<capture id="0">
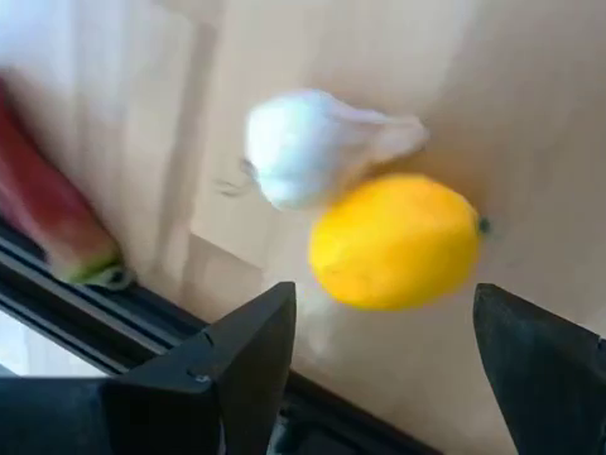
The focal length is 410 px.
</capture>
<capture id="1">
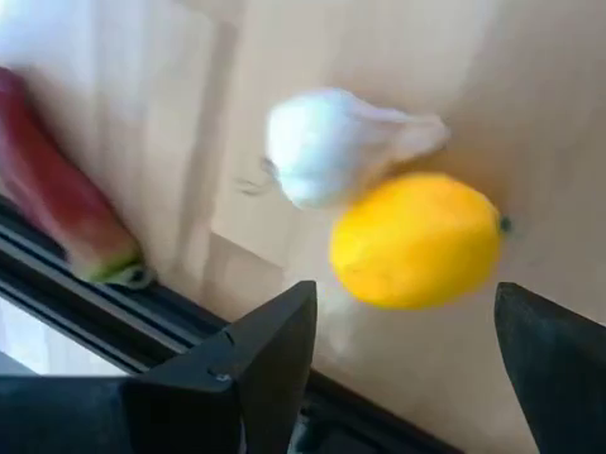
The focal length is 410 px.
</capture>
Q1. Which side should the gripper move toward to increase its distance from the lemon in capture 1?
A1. left

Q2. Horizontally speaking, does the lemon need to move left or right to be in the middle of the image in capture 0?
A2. left

